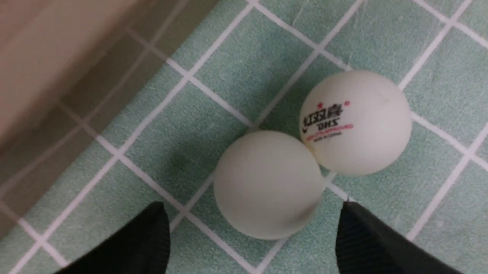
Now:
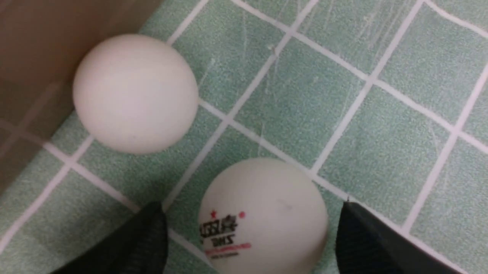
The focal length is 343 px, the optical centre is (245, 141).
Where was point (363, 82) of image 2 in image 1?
[443, 24]
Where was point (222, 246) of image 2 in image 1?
[327, 128]
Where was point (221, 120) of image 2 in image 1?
[313, 49]
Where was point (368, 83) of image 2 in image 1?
[448, 25]
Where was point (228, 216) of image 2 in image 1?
[334, 105]
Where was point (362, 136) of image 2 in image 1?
[439, 70]
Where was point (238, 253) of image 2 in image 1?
[341, 133]
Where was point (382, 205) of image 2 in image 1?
[453, 129]
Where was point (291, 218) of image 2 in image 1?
[387, 109]
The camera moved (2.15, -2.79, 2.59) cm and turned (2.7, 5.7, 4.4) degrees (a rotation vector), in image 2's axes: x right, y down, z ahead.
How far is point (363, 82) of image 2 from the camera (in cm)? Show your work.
In image 1: (443, 24)
Lens distortion: small
Corrected for the turn = (443, 24) rotated by (-2.7, -5.7, -4.4) degrees = (389, 34)
Disparity in y = 34 - 82 = -48 px
Pixels from centre = 34 - 141 = -107 px
Depth = (focal length * move down - pixels from centre * move ahead) / disparity = (343 * (-2.79) - (-107) * 2.59) / (-48) = (-956.97 - (-277.13)) / (-48) = -679.84 / (-48) = 14.2 cm
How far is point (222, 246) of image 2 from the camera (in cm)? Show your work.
In image 1: (327, 128)
Lens distortion: small
Corrected for the turn = (327, 128) rotated by (-2.7, -5.7, -4.4) degrees = (291, 139)
Disparity in y = 139 - 246 = -107 px
Pixels from centre = 139 - 141 = -2 px
Depth = (focal length * move down - pixels from centre * move ahead) / disparity = (343 * (-2.79) - (-2) * 2.59) / (-107) = (-956.97 - (-5.18)) / (-107) = -951.79 / (-107) = 8.9 cm
